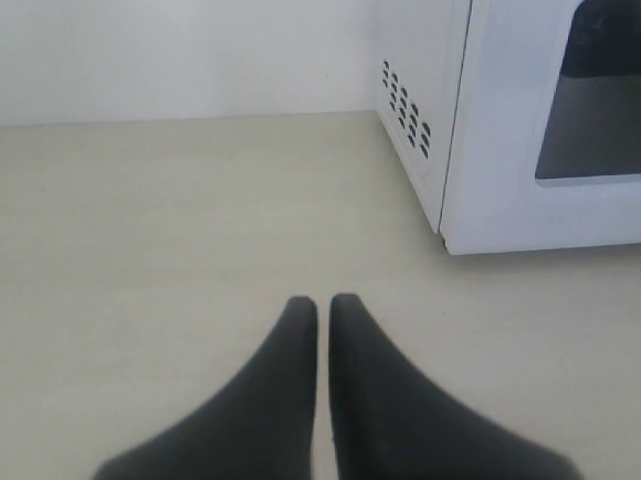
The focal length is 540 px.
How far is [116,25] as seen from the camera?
557 millimetres

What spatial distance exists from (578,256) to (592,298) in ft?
0.16

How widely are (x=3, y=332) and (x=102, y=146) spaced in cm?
27.1

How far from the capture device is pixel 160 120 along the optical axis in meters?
0.63

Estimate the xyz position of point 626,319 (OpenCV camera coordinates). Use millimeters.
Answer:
(210, 54, 379)

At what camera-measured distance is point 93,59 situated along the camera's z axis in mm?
576

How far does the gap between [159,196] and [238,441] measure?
1.534 ft

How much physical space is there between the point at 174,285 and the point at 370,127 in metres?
0.32

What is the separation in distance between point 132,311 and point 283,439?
0.35 metres

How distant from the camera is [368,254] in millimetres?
440

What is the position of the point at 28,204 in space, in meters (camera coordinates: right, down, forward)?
(-0.261, -0.032, 0.492)

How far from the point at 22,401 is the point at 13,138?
1.231 feet

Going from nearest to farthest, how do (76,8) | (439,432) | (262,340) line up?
1. (439,432)
2. (262,340)
3. (76,8)

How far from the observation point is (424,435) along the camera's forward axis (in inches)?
2.54

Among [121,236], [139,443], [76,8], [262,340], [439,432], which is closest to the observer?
[439,432]

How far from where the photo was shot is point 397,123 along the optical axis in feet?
1.75

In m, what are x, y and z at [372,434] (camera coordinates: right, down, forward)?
(0.006, 0.023, 0.065)

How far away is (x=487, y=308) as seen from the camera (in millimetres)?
385

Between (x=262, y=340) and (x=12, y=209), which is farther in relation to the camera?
(x=12, y=209)

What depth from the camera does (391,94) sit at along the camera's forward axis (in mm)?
553

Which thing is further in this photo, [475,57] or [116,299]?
[116,299]

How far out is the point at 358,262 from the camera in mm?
431
